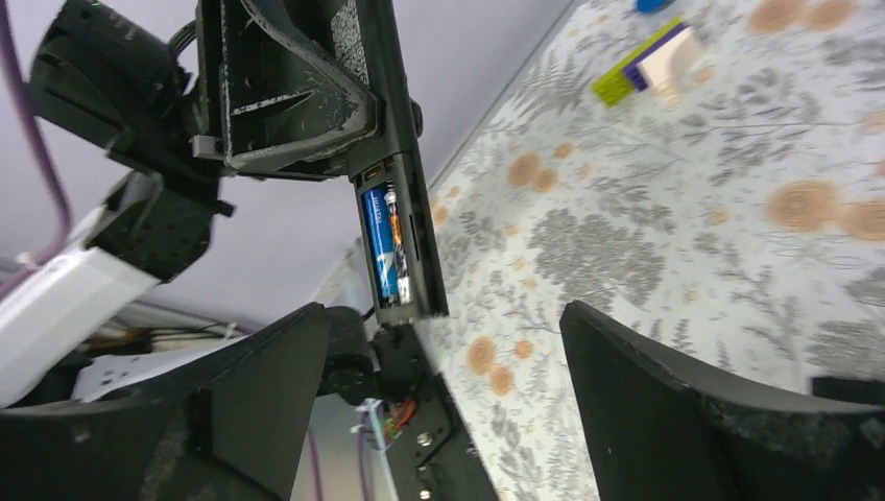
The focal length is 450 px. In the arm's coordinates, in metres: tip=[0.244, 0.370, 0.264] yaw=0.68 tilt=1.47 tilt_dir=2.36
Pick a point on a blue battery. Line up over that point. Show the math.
Blue battery: at (379, 227)
Going straight down, the gripper lands at: (716, 420)
Gap right in the image: about -0.021 m
Gap up in the image: about 0.038 m
Image right, in the arm's axes = (cos(yaw), sin(yaw)) = (cos(0.68), sin(0.68)) = (0.778, 0.629)
Image up, in the arm's axes = (-sin(yaw), cos(yaw)) = (-0.629, 0.778)
Move = gap right * image right + gap up * image up = -0.021 * (0.778, 0.629) + 0.038 * (-0.629, 0.778) = (-0.040, 0.016) m
New position = tip + move = (0.244, 0.370) + (-0.040, 0.016) = (0.204, 0.386) m
Length of the move = sqrt((-0.040)^2 + 0.016^2) = 0.043 m
Lined up before moving (within 0.02 m)? 0.043 >= 0.02, so no
